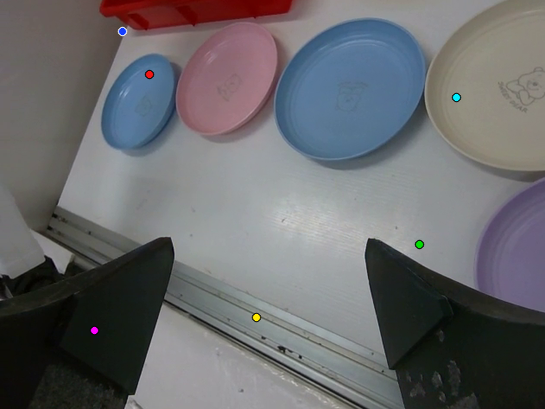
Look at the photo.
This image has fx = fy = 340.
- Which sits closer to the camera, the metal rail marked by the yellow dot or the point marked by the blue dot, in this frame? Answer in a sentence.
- The closer one is the metal rail marked by the yellow dot.
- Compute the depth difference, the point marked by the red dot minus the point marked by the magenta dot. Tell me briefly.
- About 586 millimetres further away.
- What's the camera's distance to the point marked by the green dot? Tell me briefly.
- About 363 millimetres from the camera.
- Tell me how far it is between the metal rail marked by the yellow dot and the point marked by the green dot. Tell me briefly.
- ~227 millimetres
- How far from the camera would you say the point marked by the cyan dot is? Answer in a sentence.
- I'd say 378 millimetres.
